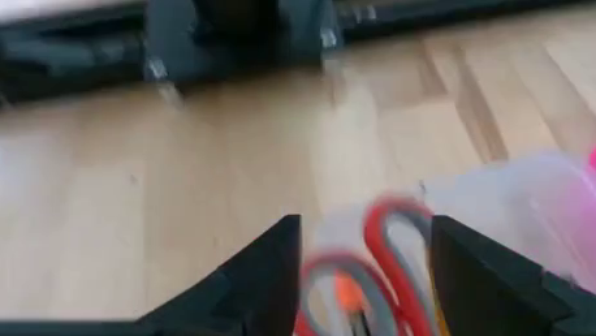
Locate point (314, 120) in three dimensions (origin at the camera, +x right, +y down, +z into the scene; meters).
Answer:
(0.010, -0.029, 0.258)

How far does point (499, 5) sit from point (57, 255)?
0.308m

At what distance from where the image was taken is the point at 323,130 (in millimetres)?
253

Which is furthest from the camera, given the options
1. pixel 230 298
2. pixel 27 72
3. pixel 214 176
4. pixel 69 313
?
pixel 27 72

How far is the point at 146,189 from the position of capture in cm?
24.7

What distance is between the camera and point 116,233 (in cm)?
23.4

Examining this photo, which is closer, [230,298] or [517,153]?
[230,298]

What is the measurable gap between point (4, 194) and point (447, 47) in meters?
0.286

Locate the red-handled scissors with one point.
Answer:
(384, 300)

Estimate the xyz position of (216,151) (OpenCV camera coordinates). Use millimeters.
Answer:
(-48, -10, 256)

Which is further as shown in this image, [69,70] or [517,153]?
[69,70]

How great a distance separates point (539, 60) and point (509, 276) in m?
0.237

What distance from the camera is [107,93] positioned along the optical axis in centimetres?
29.3

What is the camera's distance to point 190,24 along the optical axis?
27.2cm

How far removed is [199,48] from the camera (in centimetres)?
26.3

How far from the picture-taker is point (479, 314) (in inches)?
3.10

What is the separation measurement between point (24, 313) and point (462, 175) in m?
0.231

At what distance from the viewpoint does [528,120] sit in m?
0.236

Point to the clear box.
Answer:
(526, 207)
